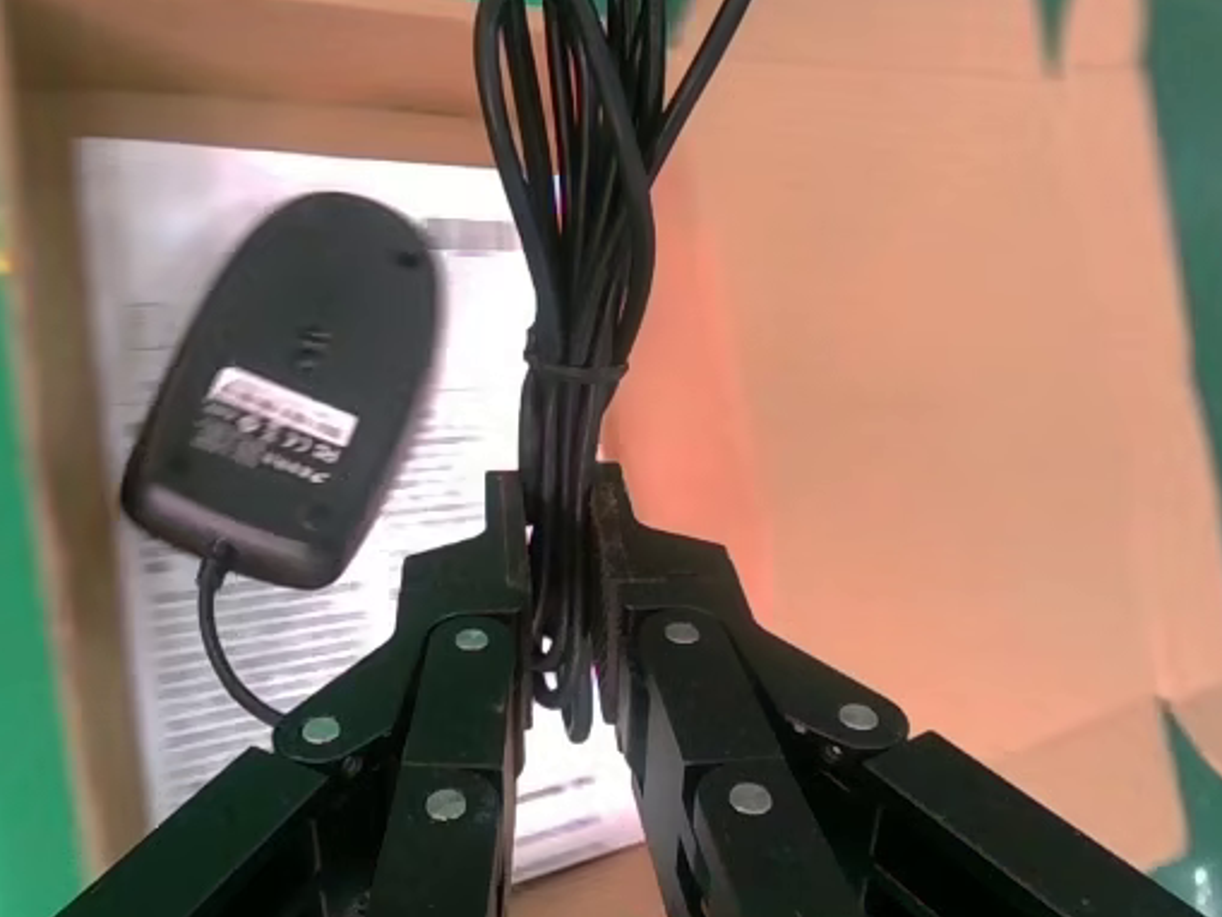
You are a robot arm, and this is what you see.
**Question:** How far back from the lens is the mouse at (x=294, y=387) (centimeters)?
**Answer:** 25.8 centimeters

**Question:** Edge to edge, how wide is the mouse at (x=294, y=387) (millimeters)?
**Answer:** 60 millimeters

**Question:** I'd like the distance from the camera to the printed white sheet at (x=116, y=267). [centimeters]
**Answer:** 26.3 centimeters

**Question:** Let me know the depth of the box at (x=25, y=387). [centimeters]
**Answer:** 23.5 centimeters

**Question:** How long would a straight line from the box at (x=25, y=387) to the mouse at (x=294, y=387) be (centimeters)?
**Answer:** 6.1 centimeters

